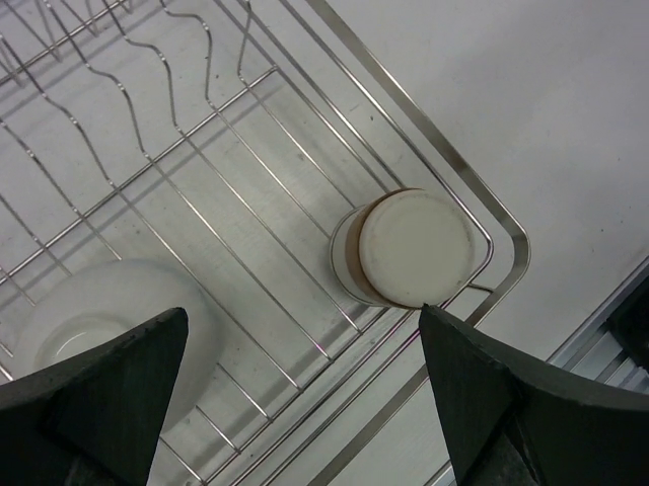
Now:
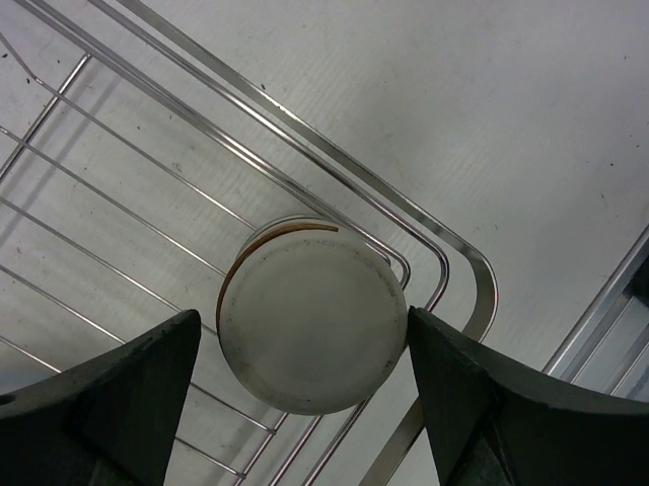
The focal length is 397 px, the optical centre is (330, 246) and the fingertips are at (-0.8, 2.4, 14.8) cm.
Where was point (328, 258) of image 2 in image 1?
[427, 205]
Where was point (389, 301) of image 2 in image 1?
[464, 241]
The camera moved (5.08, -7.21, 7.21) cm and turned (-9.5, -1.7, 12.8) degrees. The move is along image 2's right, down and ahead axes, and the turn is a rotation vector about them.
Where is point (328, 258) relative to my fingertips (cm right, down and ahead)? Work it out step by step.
Same point in image 1: (427, 205)
Lens distortion: small
Corrected for the turn = (427, 205) rotated by (9.5, 1.7, -12.8) degrees = (424, 114)
Disparity in y = 114 − 258 = -144 px
Pixels from centre = 114 − 246 = -132 px
Depth = (focal length × move down − pixels from centre × move ahead) / disparity = (397 × (-7.21) − (-132) × 7.21) / (-144) = (-2862.37 − (-951.72)) / (-144) = -1910.65 / (-144) = 13.3 cm
Right of the camera = (x − centre x) × depth / focal length = (328 − 330) × 13.3 / 397 = -0.1 cm
Down from the camera = (y − centre y) × depth / focal length = (258 − 246) × 13.3 / 397 = 0.4 cm
Offset = (right, down, depth) − fingertips = (-0.1, 0.4, 13.3) − (-0.8, 2.4, 14.8) = (0.7, -2.0, -1.5) cm
Would the fingertips close on that exact spot? no
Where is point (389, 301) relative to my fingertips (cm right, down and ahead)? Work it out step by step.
Same point in image 1: (464, 241)
Lens distortion: small
Corrected for the turn = (464, 241) rotated by (9.5, 1.7, -12.8) degrees = (468, 142)
Disparity in y = 142 − 301 = -159 px
Pixels from centre = 142 − 246 = -104 px
Depth = (focal length × move down − pixels from centre × move ahead) / disparity = (397 × (-7.21) − (-104) × 7.21) / (-159) = (-2862.37 − (-749.84)) / (-159) = -2112.53 / (-159) = 13.3 cm
Right of the camera = (x − centre x) × depth / focal length = (389 − 330) × 13.3 / 397 = 2.0 cm
Down from the camera = (y − centre y) × depth / focal length = (301 − 246) × 13.3 / 397 = 1.8 cm
Offset = (right, down, depth) − fingertips = (2.0, 1.8, 13.3) − (-0.8, 2.4, 14.8) = (2.8, -0.6, -1.5) cm
Would the fingertips close on that exact spot? maybe
